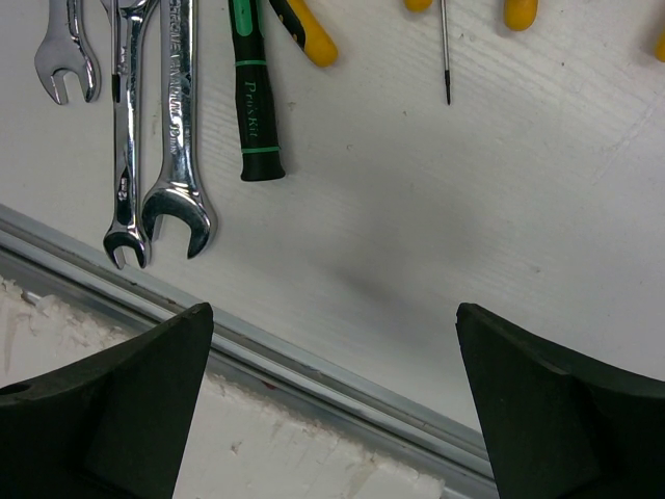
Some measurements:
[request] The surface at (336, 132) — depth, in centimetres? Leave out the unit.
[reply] 18.2
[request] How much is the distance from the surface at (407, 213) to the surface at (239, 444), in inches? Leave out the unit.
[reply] 6.7
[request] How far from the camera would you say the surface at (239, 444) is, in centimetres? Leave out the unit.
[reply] 24.5
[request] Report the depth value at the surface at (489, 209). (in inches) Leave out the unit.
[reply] 7.2
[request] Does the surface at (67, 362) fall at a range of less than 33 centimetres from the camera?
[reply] yes
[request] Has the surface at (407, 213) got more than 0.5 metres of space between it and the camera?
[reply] no
